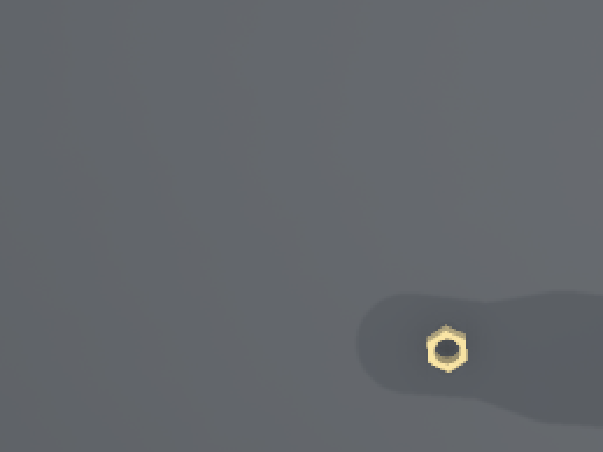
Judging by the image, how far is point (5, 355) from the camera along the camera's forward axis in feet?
1.15

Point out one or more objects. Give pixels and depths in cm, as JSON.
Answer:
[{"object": "nut", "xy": [448, 362], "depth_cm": 32.3}]

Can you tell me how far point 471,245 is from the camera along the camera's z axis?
0.32 metres

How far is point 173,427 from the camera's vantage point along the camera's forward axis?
1.136 ft

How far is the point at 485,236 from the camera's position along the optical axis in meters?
0.32

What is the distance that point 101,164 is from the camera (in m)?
0.33
